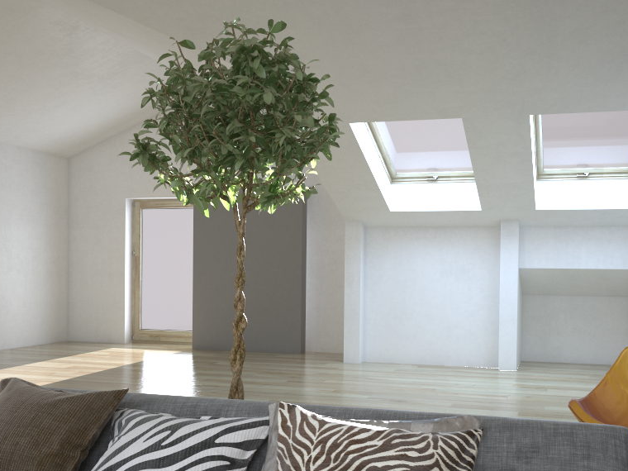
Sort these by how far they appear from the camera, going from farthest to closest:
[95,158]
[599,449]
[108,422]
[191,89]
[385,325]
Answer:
[95,158], [385,325], [191,89], [108,422], [599,449]

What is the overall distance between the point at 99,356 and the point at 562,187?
5.94m

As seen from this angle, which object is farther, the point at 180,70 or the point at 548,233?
the point at 548,233

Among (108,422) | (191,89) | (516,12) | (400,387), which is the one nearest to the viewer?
(108,422)

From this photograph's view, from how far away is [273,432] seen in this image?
212cm

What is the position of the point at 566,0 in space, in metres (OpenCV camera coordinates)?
(1.74, -1.61, 5.07)

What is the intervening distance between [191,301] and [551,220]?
5.38m

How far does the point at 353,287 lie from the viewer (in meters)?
8.82

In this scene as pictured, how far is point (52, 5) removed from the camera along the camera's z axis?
24.6ft

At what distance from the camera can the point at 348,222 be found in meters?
8.88

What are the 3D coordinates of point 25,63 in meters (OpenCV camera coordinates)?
(-3.17, -1.88, 8.42)

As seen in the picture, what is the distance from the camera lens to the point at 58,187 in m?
11.2

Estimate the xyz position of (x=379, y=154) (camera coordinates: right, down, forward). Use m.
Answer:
(0.71, -0.86, 7.96)

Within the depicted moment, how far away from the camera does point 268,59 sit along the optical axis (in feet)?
8.12

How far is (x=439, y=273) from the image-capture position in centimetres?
866

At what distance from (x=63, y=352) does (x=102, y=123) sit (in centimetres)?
324

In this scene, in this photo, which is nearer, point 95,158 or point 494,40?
point 494,40

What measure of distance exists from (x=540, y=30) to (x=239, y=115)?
3612 millimetres

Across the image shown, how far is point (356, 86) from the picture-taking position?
6348 millimetres

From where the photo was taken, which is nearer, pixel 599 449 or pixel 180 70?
pixel 599 449

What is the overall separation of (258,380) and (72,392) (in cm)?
490

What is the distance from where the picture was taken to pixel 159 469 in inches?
79.0

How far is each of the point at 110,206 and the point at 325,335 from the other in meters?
3.84
